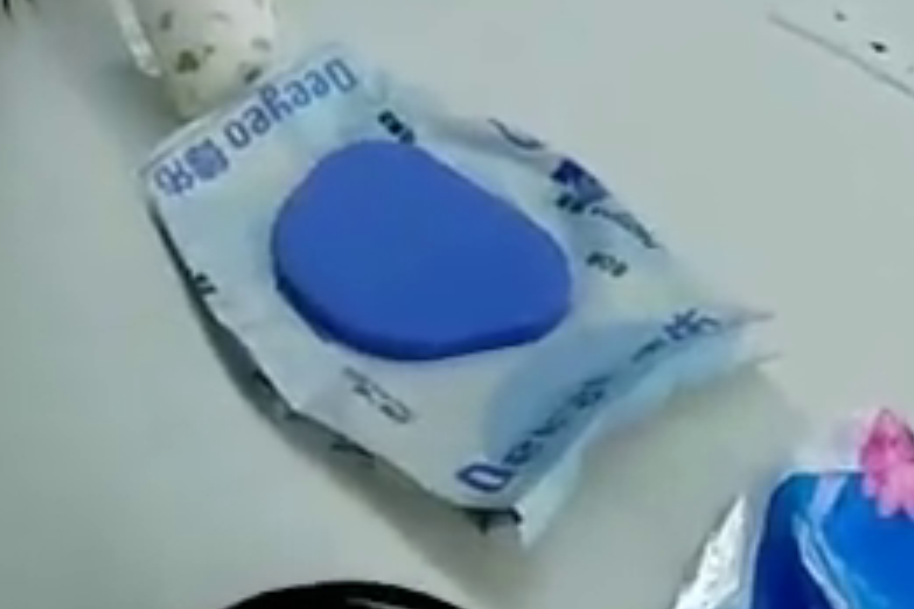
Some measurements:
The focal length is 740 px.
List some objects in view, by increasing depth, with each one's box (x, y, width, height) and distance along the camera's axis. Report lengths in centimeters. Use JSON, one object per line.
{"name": "light blue plastic package", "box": [144, 46, 616, 493], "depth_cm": 17.5}
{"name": "blue oval object", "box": [270, 140, 304, 220], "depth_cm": 22.3}

